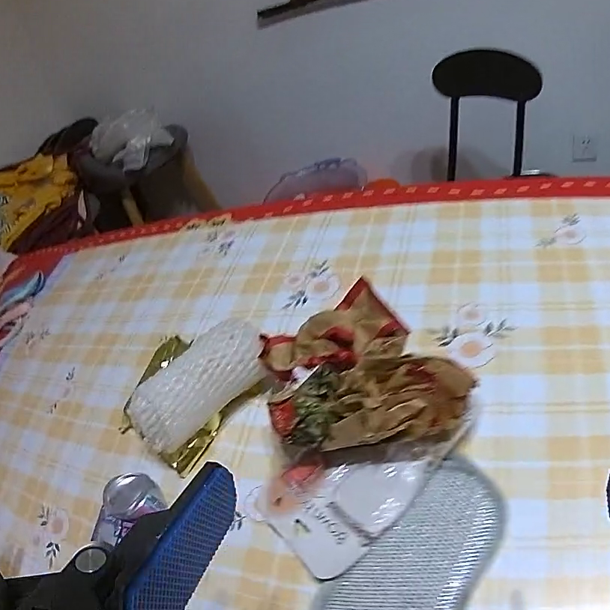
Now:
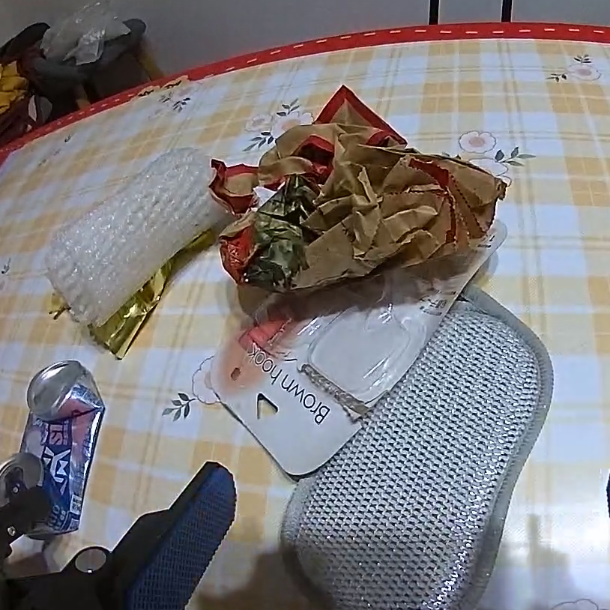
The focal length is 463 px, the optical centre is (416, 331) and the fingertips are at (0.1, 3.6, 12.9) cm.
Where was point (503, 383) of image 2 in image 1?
[471, 522]
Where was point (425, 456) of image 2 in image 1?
[413, 571]
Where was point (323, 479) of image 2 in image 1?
[341, 582]
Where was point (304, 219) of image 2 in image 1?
[331, 401]
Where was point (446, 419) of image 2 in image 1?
[429, 546]
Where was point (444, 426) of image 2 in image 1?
[427, 552]
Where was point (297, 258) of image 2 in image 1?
[326, 429]
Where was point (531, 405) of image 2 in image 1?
[491, 538]
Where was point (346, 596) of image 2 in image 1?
out of view
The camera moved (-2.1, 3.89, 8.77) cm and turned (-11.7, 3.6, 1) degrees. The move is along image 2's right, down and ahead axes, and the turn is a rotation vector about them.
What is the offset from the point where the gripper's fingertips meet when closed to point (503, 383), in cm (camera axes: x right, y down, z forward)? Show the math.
Same point in image 1: (471, 522)
Lens distortion: large, but it mostly cancels out here
With the camera's turn undone = (471, 522) rotated by (11.7, -3.6, -1) degrees = (442, 417)
Shift in x = 442 - 503 = -61 px
Pixels from centre = 442 - 416 = 26 px
Depth = (focal length · move right - pixels from centre · move ahead) / shift = (463 · (-2.1) - 26 · 8.77) / (-61) = (-972.3 - 228.02) / (-61) = -1200.32 / (-61) = 19.7 cm
Right of the camera = (x - centre x) · depth / focal length = (503 - 416) · 19.7 / 463 = 3.7 cm
Down from the camera = (y - centre y) · depth / focal length = (383 - 331) · 19.7 / 463 = 2.2 cm
Offset = (right, down, depth) - fingertips = (3.7, 2.2, 19.7) - (0.1, 3.6, 12.9) = (3.6, -1.4, 6.8) cm
Between the fingers? no
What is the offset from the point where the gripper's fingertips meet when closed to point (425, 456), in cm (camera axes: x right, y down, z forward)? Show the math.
Same point in image 1: (413, 571)
Lens distortion: large, but it mostly cancels out here
With the camera's turn undone = (413, 571) rotated by (11.7, -3.6, -1) degrees = (388, 462)
Shift in x = 388 - 425 = -37 px
Pixels from centre = 388 - 416 = -28 px
Depth = (focal length · move right - pixels from centre · move ahead) / shift = (463 · (-2.1) - (-28) · 8.77) / (-37) = (-972.3 - (-245.56)) / (-37) = -726.74 / (-37) = 19.6 cm
Right of the camera = (x - centre x) · depth / focal length = (425 - 416) · 19.6 / 463 = 0.4 cm
Down from the camera = (y - centre y) · depth / focal length = (456 - 331) · 19.6 / 463 = 5.3 cm
Offset = (right, down, depth) - fingertips = (0.4, 5.3, 19.6) - (0.1, 3.6, 12.9) = (0.3, 1.7, 6.7) cm
Between the fingers? no
